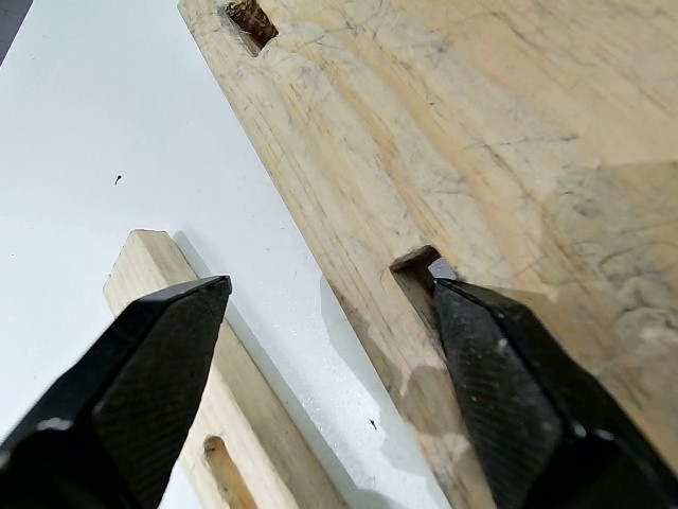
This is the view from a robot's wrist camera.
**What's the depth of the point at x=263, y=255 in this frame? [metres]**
0.144 m

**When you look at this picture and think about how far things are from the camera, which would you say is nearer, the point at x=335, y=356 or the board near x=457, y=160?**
the board near x=457, y=160

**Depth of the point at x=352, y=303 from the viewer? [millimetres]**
99 mm

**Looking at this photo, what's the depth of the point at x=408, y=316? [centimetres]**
9.2 cm

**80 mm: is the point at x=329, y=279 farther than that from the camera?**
yes

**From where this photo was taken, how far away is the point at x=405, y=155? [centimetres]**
9.9 cm

